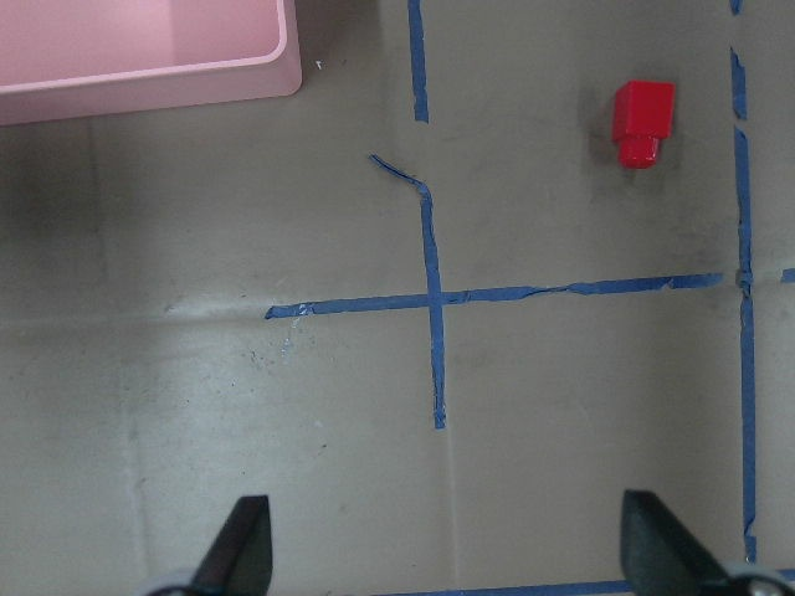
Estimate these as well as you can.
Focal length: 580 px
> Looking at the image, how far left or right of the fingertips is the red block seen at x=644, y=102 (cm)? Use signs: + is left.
-15.6
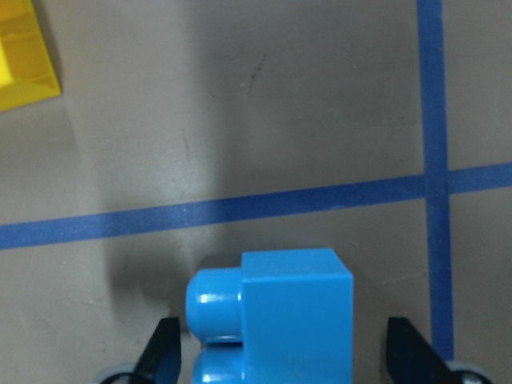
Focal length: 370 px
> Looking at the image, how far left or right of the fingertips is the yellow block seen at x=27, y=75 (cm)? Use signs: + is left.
+8.7
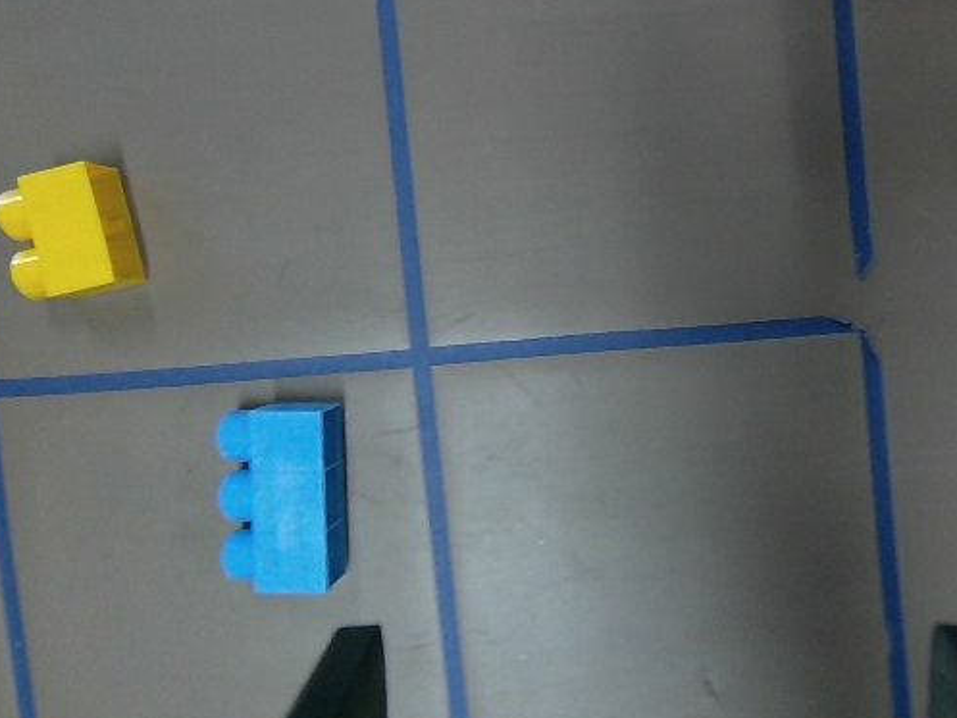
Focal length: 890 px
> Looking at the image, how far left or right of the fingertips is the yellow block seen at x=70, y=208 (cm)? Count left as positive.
+27.8
